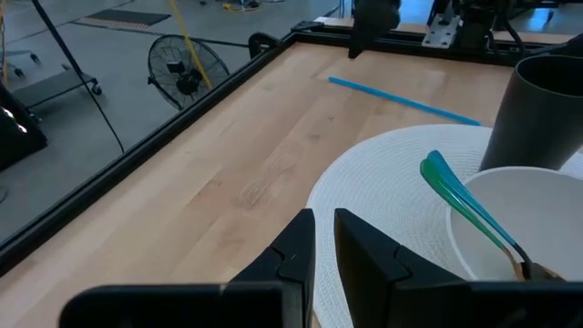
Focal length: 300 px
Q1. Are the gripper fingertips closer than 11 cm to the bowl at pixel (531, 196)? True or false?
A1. false

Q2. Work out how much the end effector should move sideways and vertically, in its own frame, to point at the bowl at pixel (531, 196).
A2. right by 19.1 cm, then down by 5.3 cm

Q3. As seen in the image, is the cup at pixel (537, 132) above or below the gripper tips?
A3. above

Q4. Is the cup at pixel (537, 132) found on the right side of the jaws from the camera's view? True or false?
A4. true

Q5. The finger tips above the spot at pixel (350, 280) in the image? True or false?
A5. true

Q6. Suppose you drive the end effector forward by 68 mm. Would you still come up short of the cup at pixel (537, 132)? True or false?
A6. true

